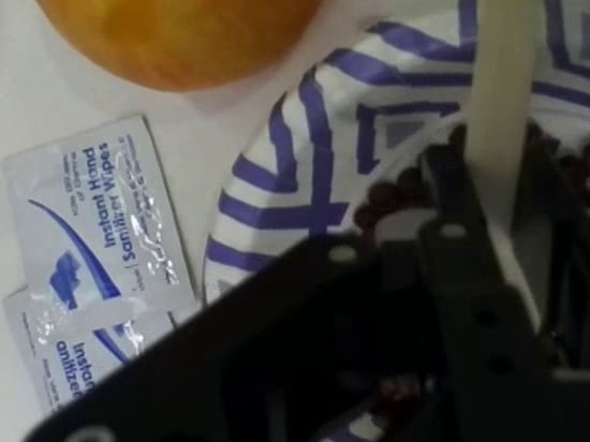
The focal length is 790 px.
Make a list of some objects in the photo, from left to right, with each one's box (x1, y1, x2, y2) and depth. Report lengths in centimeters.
hand wipe packet: [3, 116, 197, 326], 23.2 cm
hand wipe packet: [3, 289, 175, 414], 23.6 cm
red bean: [368, 181, 402, 215], 19.5 cm

